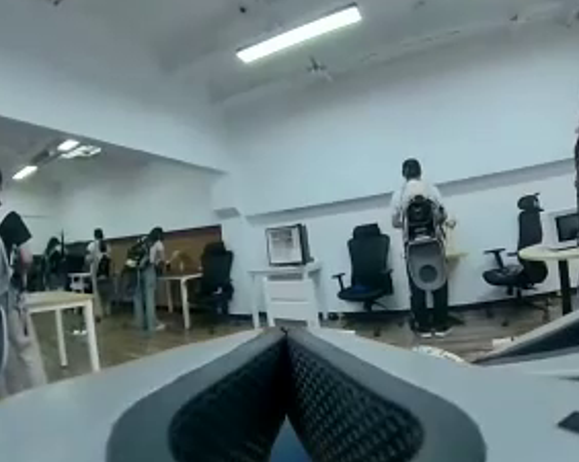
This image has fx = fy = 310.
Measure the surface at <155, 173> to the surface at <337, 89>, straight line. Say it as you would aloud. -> three hundred twenty-two centimetres
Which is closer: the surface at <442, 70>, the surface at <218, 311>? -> the surface at <442, 70>
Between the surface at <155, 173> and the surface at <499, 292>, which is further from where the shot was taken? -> the surface at <155, 173>
